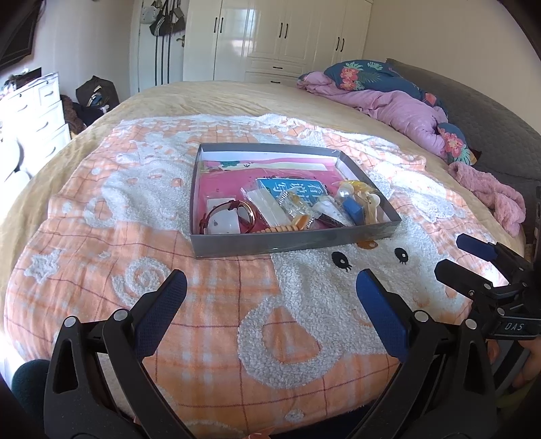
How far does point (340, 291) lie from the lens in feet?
0.711

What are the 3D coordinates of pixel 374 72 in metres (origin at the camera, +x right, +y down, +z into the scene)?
(0.696, -0.958, 1.019)

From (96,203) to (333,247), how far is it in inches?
14.82

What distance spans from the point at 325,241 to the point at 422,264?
171 mm

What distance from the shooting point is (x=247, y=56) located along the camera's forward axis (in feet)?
6.583

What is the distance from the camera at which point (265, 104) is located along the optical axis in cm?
82.9

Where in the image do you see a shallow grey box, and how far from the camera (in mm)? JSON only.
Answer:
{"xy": [294, 245], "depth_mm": 244}

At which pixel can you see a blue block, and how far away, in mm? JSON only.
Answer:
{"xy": [354, 211], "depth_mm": 270}

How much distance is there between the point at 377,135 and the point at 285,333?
0.892 meters

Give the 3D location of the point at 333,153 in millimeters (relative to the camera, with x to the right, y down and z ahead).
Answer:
(138, -137, 431)

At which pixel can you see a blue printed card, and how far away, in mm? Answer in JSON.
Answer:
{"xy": [292, 189], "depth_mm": 302}

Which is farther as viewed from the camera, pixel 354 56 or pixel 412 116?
pixel 354 56

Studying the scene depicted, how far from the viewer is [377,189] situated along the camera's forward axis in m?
0.335

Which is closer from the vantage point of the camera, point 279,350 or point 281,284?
point 279,350

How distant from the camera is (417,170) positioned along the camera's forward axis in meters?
0.536

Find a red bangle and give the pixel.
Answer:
(227, 216)

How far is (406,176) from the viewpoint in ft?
1.563

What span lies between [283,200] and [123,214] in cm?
23.4

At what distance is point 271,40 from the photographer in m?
1.885

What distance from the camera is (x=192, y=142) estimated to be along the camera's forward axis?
0.437 metres

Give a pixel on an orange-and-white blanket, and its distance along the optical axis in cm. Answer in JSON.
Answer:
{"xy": [135, 257], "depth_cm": 20.0}

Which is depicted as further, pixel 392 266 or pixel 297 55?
pixel 297 55
